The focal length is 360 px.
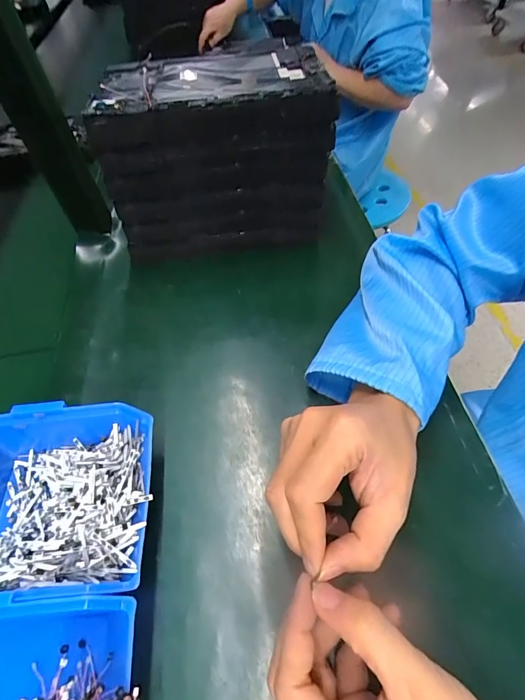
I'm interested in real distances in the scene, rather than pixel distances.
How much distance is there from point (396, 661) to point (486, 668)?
11.9 centimetres

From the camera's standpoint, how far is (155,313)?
448mm

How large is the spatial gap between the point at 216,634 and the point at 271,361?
22.5 cm

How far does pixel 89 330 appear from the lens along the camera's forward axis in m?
0.422

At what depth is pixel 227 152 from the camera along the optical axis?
36.9 cm

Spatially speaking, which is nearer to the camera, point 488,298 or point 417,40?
point 488,298

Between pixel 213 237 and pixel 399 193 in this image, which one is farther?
pixel 399 193

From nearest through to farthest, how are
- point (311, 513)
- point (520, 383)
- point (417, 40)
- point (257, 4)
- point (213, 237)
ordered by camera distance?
point (311, 513), point (520, 383), point (213, 237), point (417, 40), point (257, 4)

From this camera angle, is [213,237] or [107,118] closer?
[107,118]

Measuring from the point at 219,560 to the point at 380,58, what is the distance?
83.6 cm

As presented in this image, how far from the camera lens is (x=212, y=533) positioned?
0.922 ft

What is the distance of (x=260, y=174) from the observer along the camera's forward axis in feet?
1.285

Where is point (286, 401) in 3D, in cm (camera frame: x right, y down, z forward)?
(2.3, 4.9, 34.2)

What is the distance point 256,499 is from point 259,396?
94 mm

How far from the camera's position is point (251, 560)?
0.269 m

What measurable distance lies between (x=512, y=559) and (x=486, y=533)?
2.2cm

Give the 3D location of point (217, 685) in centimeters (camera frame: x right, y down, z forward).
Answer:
(-2.9, 21.3, 23.1)

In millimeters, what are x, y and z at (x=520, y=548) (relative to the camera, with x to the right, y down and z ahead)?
(191, 146, 269)

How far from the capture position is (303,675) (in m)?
0.175

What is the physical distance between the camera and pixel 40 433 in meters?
0.317

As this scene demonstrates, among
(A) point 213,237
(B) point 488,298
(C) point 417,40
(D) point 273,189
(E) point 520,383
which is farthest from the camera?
(C) point 417,40

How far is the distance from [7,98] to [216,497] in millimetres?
433

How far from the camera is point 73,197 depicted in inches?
17.98
